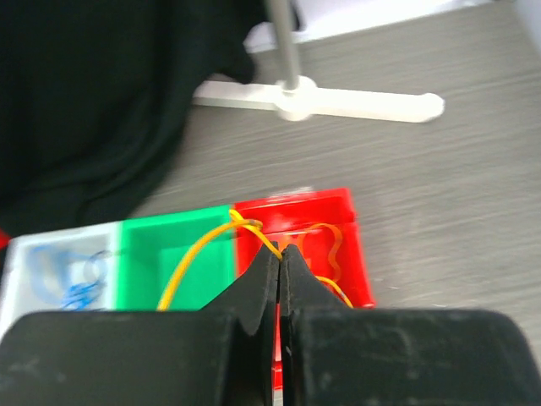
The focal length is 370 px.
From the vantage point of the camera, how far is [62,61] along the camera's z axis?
1.023ft

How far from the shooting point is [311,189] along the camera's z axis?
0.456m

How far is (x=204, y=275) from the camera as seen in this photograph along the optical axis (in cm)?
43.2

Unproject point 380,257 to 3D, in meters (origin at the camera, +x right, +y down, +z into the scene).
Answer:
(0.125, 0.062, 0.409)

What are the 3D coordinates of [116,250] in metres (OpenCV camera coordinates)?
(-0.156, 0.049, 0.376)

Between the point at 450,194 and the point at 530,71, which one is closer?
the point at 450,194

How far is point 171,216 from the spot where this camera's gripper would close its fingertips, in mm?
256

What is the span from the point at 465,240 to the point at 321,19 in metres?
0.379

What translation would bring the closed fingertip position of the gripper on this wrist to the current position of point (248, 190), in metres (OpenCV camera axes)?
(-0.030, -0.035, 0.319)

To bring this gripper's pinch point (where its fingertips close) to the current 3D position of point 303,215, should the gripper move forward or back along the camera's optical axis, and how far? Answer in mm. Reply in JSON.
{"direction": "forward", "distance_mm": 248}

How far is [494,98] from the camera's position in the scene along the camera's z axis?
46.6 centimetres

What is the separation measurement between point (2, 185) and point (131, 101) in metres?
0.179

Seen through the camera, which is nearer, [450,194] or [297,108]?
[450,194]

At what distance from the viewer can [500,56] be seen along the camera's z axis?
0.489 metres

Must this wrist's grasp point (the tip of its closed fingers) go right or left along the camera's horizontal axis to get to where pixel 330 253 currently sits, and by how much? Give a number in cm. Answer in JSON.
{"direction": "right", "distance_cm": 6.5}

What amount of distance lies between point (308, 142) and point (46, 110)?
0.292 metres

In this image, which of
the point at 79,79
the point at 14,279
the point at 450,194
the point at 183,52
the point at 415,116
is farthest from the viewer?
the point at 415,116

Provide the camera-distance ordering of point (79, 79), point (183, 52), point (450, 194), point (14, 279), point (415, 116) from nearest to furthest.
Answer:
point (79, 79) < point (183, 52) < point (14, 279) < point (450, 194) < point (415, 116)

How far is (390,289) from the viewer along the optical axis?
0.393m

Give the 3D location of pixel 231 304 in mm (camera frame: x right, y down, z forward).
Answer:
(-9, 24, 86)

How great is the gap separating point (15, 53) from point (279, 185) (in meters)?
0.288

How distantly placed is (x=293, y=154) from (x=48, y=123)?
274mm

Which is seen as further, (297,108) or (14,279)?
(297,108)

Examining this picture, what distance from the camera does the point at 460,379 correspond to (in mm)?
30

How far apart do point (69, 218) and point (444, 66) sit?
0.532 m

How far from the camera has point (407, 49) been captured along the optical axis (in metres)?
0.519

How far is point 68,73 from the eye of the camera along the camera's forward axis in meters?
0.325
